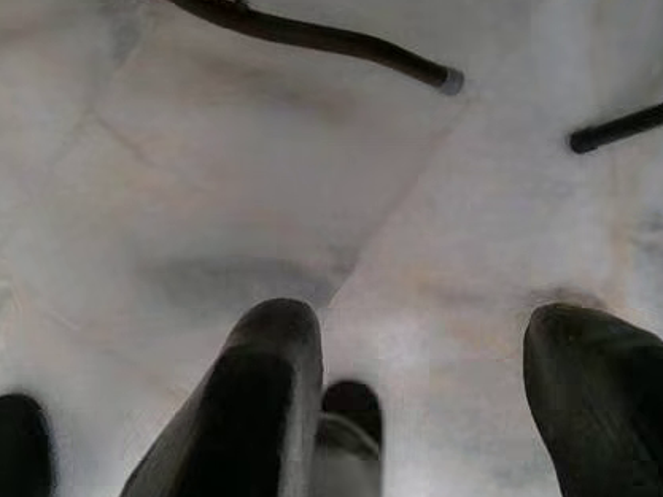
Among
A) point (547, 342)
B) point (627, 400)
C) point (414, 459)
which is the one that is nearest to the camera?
point (627, 400)

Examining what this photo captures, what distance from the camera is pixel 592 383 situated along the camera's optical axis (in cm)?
7.5

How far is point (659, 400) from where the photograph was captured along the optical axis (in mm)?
66

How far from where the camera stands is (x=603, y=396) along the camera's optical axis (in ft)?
0.237

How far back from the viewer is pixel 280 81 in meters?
0.670

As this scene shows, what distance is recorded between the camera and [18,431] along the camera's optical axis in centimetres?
61.6

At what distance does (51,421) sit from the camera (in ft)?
2.072

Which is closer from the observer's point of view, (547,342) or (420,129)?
(547,342)

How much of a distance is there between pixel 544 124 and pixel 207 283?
1.256 feet

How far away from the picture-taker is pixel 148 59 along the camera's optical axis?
2.219 feet

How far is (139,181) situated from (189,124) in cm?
7.9

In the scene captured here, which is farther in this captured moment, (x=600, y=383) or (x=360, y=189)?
(x=360, y=189)

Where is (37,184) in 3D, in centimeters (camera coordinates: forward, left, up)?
(66.3, 30.3, 6.5)

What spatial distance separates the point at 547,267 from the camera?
25.48 inches

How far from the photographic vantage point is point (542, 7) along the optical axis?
689 millimetres

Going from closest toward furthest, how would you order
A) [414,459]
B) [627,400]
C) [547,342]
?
[627,400], [547,342], [414,459]

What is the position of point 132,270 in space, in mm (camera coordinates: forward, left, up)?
(649, 200, -23)

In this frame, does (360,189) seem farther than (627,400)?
Yes

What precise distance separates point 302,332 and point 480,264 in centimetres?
58.2

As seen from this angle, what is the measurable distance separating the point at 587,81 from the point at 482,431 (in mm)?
377

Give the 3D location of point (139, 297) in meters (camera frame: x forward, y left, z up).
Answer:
(0.648, 0.194, -0.050)

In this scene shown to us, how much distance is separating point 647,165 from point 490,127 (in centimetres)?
16.6

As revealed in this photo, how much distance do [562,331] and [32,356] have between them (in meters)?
0.647
